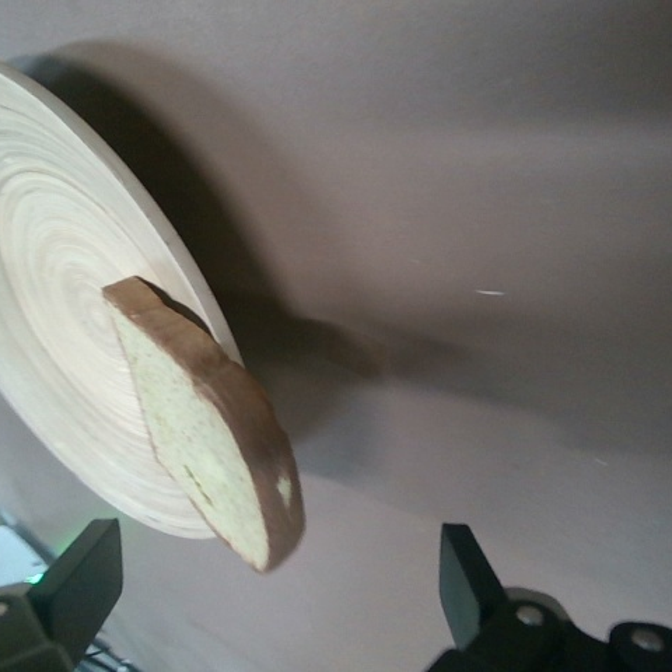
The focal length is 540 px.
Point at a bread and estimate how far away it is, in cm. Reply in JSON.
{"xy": [220, 440], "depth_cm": 21.0}
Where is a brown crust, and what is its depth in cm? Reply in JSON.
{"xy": [223, 381], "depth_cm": 20.4}
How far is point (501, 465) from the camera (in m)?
0.23
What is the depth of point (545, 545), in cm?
23.7
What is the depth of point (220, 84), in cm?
21.6
